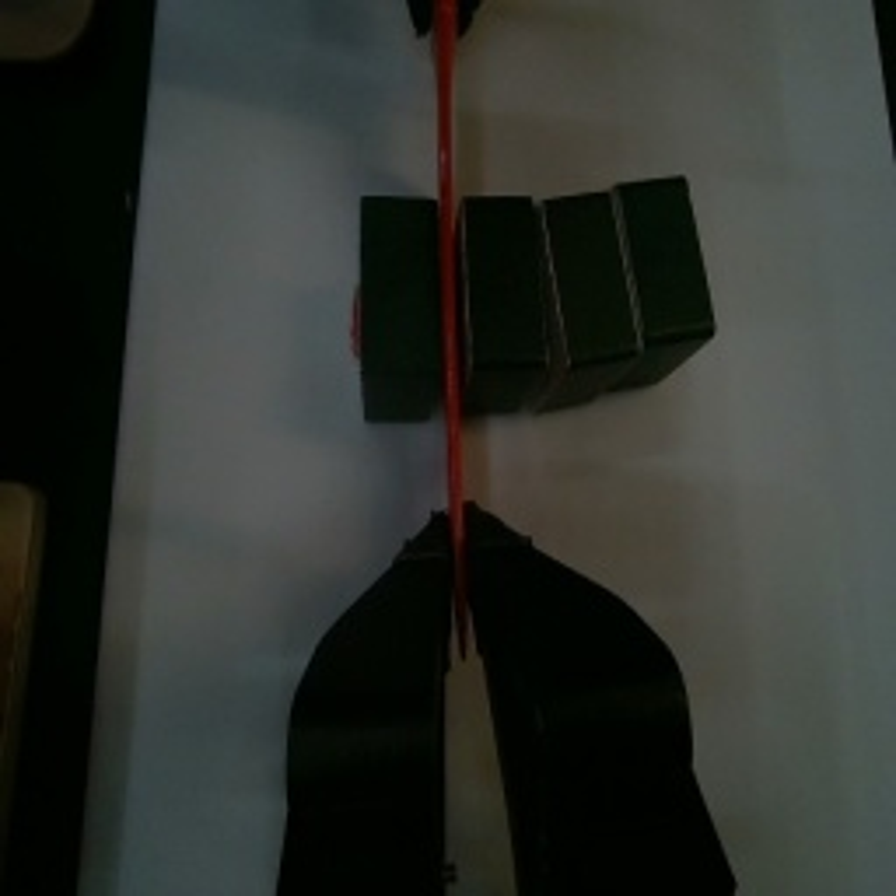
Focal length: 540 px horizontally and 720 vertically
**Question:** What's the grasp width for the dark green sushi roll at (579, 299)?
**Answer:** roughly 2.1 cm

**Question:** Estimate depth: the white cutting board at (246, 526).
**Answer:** roughly 14.5 cm

